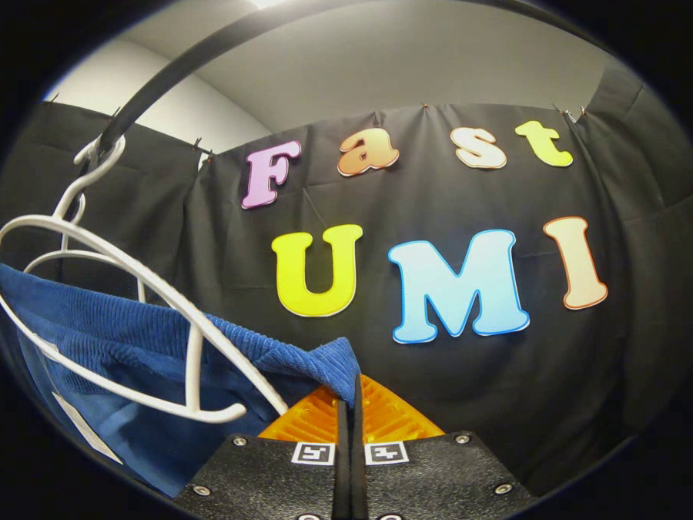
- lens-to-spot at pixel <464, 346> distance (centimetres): 55
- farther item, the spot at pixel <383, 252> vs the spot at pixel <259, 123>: spot at pixel <259, 123>
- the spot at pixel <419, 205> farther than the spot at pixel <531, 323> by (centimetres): 23
